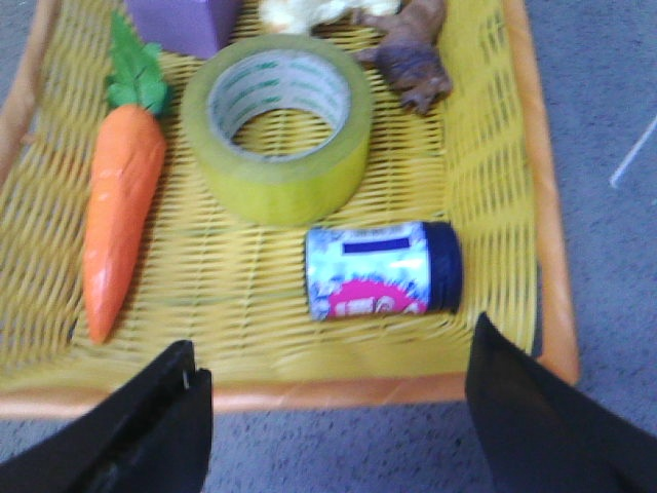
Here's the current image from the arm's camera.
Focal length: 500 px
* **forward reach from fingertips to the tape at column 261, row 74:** 24 centimetres
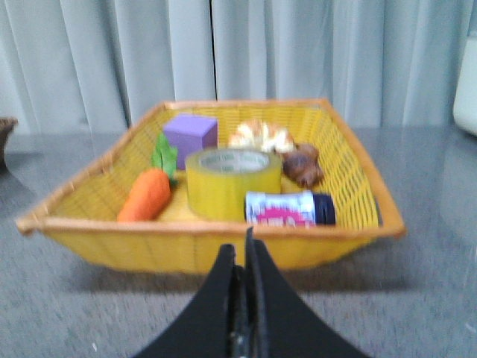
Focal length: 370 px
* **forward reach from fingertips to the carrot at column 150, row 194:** 26 centimetres
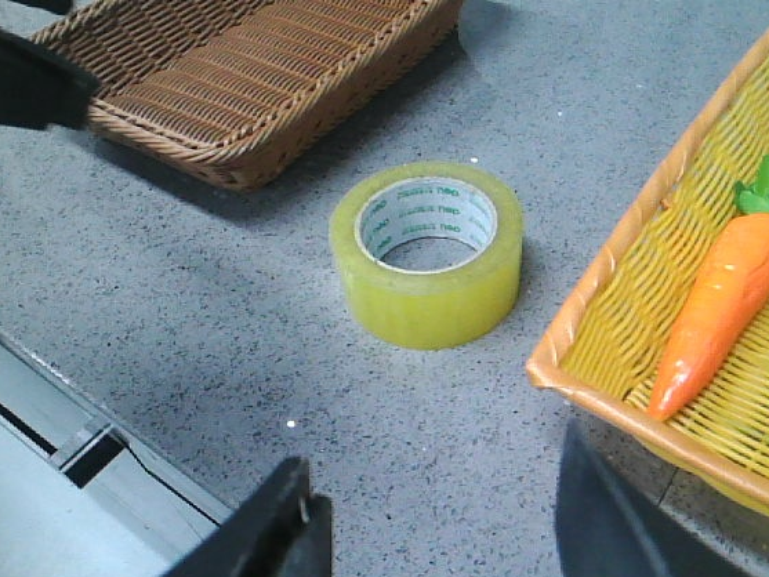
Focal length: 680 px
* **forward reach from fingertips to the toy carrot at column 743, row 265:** 25 centimetres
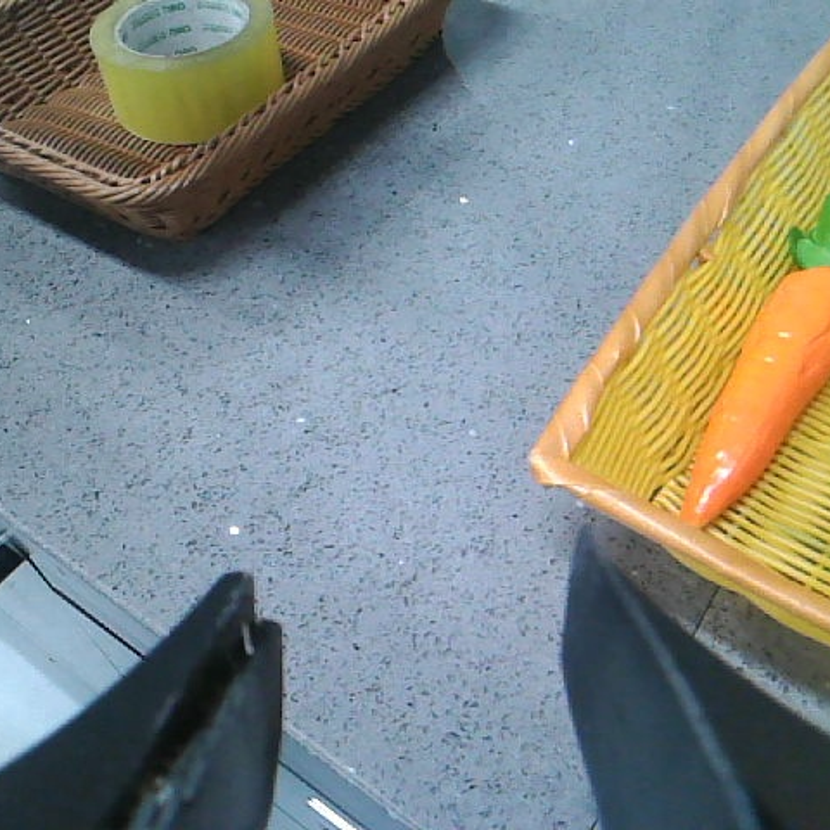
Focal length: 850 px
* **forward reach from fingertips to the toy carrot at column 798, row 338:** 24 centimetres
